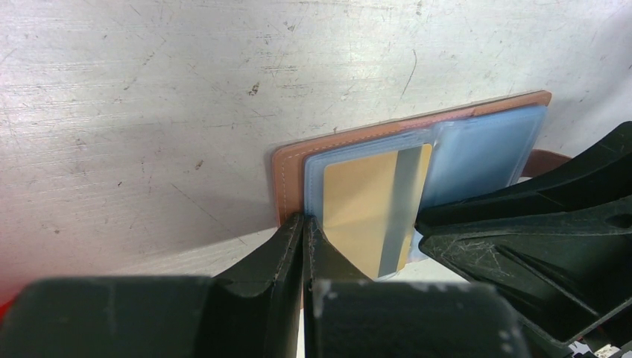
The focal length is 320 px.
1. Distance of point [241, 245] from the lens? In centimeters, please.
14.9 cm.
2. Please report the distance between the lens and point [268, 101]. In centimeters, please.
11.3 cm.
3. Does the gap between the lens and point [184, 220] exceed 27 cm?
No.
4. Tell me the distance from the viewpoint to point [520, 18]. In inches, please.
5.4 in.
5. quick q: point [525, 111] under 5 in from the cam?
No.
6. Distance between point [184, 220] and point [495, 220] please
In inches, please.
5.6 in.
